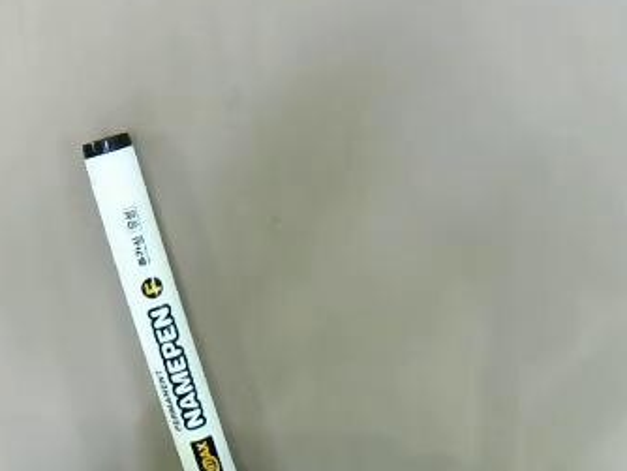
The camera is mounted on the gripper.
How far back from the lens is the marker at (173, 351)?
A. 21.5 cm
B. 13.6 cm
B
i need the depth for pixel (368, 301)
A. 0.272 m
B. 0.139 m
B
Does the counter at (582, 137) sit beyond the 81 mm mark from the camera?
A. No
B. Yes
B
